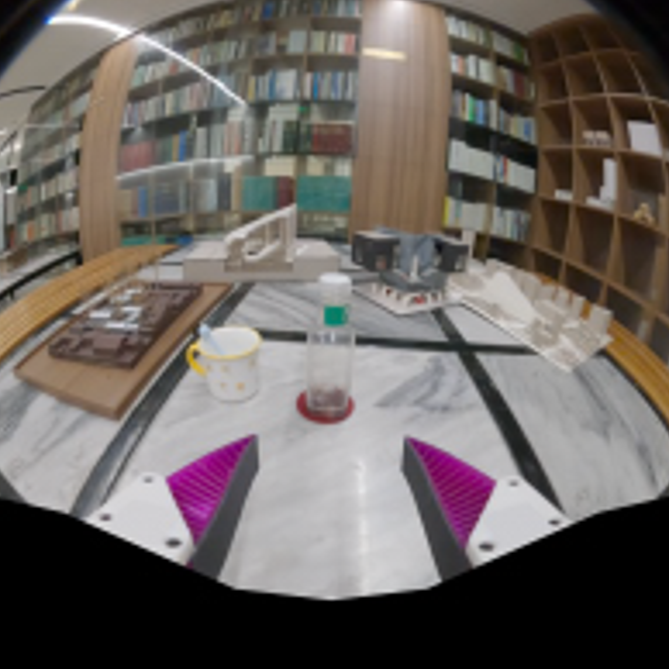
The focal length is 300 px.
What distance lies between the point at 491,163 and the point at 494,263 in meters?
1.449

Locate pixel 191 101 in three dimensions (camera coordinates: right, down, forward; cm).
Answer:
(-124.7, -201.9, 178.1)

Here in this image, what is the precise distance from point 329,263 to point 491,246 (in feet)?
8.105

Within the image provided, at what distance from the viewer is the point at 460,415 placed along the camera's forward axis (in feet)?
1.501

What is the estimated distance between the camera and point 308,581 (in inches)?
8.60

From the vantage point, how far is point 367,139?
6.451 feet

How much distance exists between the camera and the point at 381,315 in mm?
797

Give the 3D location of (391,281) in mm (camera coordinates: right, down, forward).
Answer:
(176, -165, 914)

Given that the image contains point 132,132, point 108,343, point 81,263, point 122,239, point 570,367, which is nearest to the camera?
point 108,343

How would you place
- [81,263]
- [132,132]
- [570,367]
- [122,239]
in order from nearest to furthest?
1. [570,367]
2. [81,263]
3. [132,132]
4. [122,239]

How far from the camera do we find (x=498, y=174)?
205.1cm

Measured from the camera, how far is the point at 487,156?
1982 millimetres

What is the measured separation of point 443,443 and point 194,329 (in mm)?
582

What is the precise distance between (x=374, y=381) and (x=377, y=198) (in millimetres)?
2014

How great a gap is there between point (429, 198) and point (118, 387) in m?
2.379

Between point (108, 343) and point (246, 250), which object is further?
point (246, 250)

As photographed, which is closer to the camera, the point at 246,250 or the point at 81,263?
the point at 246,250

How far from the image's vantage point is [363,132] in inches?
76.38

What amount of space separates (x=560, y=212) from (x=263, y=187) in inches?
107.95

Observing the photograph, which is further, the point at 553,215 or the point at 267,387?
the point at 553,215

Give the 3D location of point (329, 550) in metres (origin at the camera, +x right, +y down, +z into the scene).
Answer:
(-0.005, 0.226, 0.256)

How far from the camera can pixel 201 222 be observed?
2339mm

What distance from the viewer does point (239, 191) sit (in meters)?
2.206
